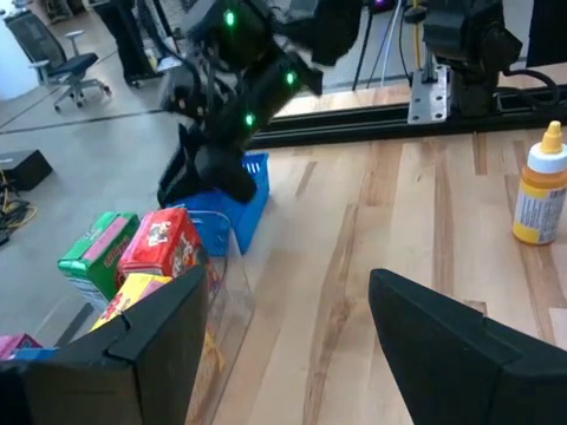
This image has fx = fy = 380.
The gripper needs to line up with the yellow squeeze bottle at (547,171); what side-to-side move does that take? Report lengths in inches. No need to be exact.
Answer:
Roughly 9 inches to the right.
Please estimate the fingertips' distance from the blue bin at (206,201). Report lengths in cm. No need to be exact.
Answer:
Something like 33 centimetres.
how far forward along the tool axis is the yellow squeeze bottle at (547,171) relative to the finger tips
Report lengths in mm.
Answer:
Around 207 millimetres to go.
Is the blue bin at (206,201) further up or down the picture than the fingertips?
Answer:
The blue bin at (206,201) is further up in the picture.
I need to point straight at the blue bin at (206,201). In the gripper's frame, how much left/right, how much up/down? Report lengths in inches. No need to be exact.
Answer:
The gripper should go 3 inches to the left and 3 inches down.
